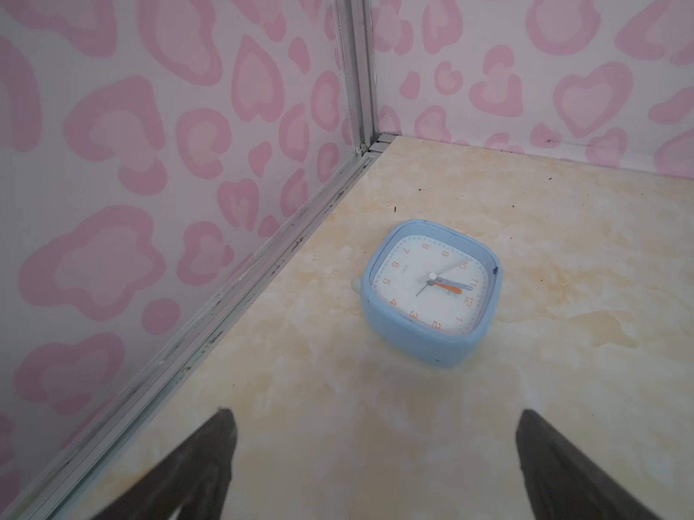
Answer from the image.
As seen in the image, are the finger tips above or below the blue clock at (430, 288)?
below
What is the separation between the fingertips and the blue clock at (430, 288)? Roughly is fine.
5 in
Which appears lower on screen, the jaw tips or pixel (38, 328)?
the jaw tips
